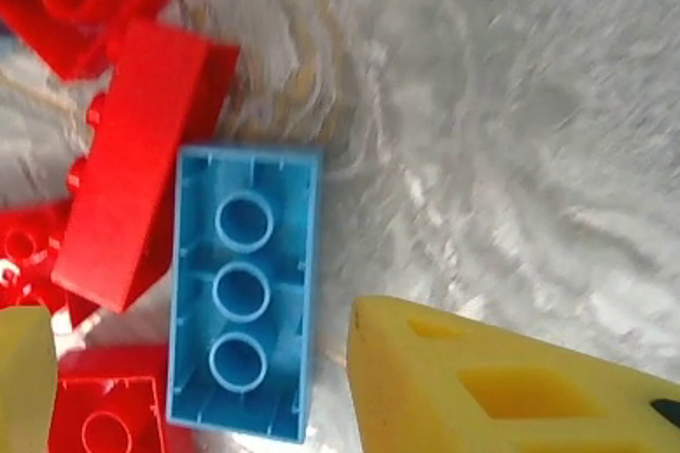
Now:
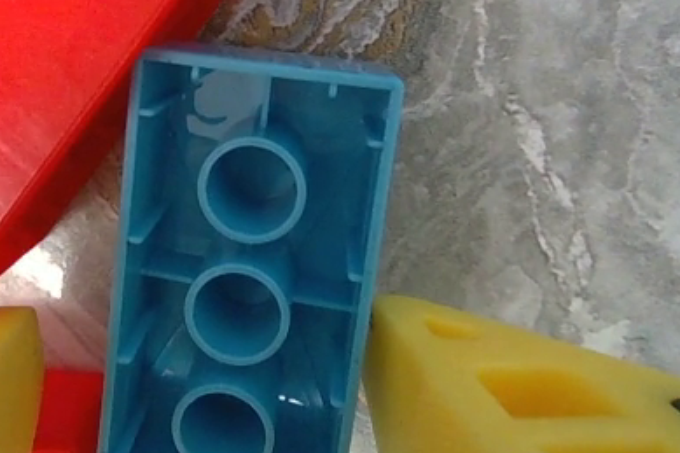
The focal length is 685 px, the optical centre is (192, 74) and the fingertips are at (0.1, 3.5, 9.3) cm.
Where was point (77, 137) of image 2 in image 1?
[158, 202]
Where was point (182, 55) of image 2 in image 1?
[205, 148]
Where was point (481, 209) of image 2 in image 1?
[390, 230]
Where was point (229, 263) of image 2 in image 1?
[235, 263]
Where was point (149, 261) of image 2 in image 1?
[192, 267]
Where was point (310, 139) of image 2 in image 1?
[276, 191]
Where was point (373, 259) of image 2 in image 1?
[310, 256]
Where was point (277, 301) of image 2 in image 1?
[262, 282]
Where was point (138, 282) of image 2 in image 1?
[187, 278]
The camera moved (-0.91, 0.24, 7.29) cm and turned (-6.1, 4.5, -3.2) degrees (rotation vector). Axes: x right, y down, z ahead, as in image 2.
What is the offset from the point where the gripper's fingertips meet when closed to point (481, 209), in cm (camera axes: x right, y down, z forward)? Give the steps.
Same point in image 1: (390, 230)
Lens distortion: small
Corrected for the turn = (390, 230) rotated by (6.1, -4.5, 3.2) degrees = (323, 162)
Parallax in x = 323 - 481 = -158 px
Pixels from centre = 323 - 192 = 131 px
Depth = (focal length * move right - pixels from centre * move ahead) / parallax = (685 * (-0.91) - 131 * 7.29) / (-158) = (-623.35 - 954.99) / (-158) = -1578.34 / (-158) = 10.0 cm
Right of the camera = (x - centre x) * depth / focal length = (481 - 192) * 10.0 / 685 = 4.2 cm
Down from the camera = (y - centre y) * depth / focal length = (209 - 74) * 10.0 / 685 = 2.0 cm
Offset = (right, down, depth) - fingertips = (4.2, 2.0, 10.0) - (0.1, 3.5, 9.3) = (4.1, -1.5, 0.7) cm
If I closed now, would that point be between the fingertips? maybe
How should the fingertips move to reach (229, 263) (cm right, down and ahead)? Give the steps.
Same point in image 1: (235, 263)
Lens distortion: small
Corrected for the turn = (235, 263) rotated by (6.1, -4.5, 3.2) degrees = (172, 187)
Parallax in y = 187 - 263 = -76 px
Pixels from centre = 187 - 74 = 113 px
Depth = (focal length * move down - pixels from centre * move ahead) / parallax = (685 * 0.24 - 113 * 7.29) / (-76) = (164.4 - 823.77) / (-76) = -659.37 / (-76) = 8.7 cm
Right of the camera = (x - centre x) * depth / focal length = (229 - 192) * 8.7 / 685 = 0.5 cm
Down from the camera = (y - centre y) * depth / focal length = (263 - 74) * 8.7 / 685 = 2.4 cm
Offset = (right, down, depth) - fingertips = (0.5, 2.4, 8.7) - (0.1, 3.5, 9.3) = (0.4, -1.1, -0.6) cm
If I closed now, would that point be between the fingertips? maybe
